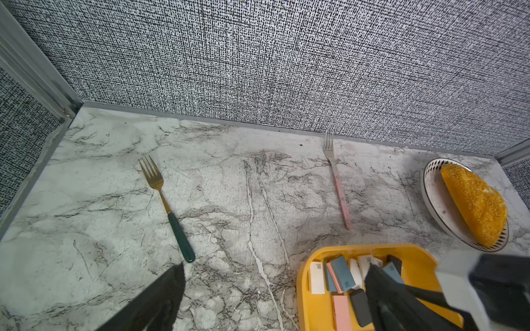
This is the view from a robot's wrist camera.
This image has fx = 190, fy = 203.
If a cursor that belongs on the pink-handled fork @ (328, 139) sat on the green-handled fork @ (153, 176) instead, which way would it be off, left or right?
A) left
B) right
A
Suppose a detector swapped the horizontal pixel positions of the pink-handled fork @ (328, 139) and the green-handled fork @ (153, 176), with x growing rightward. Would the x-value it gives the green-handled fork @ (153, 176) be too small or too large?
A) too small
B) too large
B
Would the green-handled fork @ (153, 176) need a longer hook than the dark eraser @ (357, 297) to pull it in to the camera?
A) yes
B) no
A
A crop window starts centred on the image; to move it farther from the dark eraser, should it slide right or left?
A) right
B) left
B
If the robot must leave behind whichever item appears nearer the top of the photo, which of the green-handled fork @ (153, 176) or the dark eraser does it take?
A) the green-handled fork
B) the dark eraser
B
